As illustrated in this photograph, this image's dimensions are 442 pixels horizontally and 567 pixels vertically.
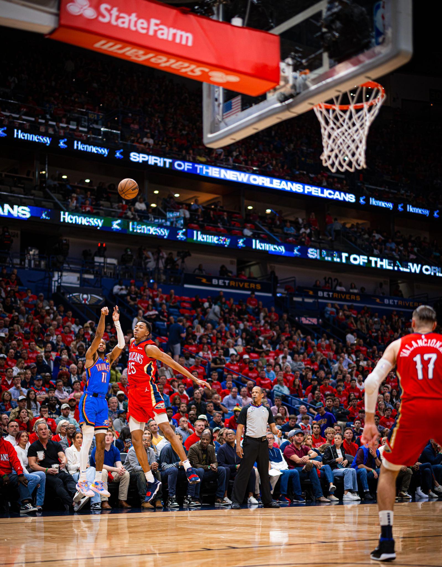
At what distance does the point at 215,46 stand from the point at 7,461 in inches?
259

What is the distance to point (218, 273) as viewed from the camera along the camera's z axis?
97.3 ft

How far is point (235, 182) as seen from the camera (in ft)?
90.2

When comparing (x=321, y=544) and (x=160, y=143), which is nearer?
(x=321, y=544)

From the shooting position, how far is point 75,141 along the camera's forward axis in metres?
23.9

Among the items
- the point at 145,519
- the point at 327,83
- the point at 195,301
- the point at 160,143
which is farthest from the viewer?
the point at 160,143

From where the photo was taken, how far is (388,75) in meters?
39.7

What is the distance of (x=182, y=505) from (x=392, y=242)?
24.3m

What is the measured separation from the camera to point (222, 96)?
778 cm

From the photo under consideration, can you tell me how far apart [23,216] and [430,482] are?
15.4 meters

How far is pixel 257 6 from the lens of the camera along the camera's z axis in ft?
24.6

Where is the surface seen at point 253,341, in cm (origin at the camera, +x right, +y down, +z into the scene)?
(107, 193, 2117)

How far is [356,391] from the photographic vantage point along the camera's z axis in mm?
18203

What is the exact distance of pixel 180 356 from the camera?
18.6 metres

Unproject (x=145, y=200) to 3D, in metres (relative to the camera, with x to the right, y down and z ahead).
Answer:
(-3.02, -3.35, 25.77)

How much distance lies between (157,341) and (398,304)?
16605 millimetres

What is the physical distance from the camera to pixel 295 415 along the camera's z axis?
15.0 m

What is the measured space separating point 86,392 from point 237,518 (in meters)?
2.65

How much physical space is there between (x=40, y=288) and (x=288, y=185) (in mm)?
12350

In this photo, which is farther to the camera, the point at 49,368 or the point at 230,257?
the point at 230,257

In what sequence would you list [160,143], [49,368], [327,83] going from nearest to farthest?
[327,83]
[49,368]
[160,143]

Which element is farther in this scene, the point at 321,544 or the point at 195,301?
the point at 195,301

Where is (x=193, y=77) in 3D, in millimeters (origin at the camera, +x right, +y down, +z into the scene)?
(-295, -2198, 6820)
